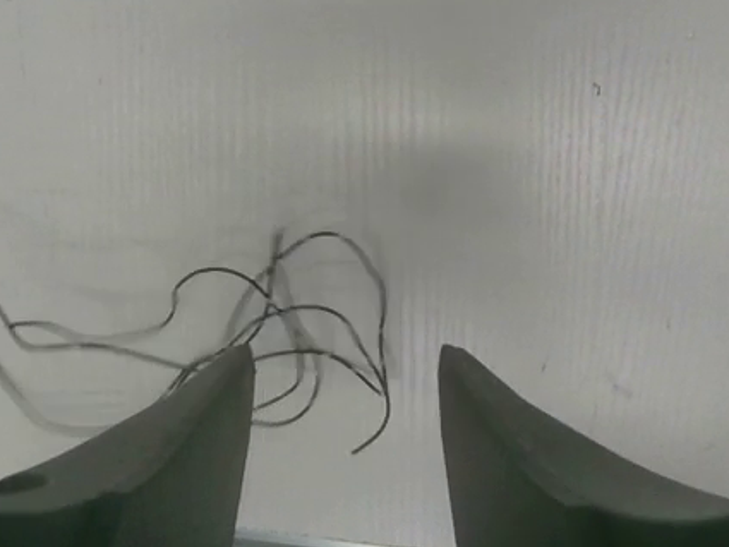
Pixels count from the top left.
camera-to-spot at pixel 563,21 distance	24.7 cm
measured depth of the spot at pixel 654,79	24.7 cm
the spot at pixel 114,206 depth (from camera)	28.3 cm
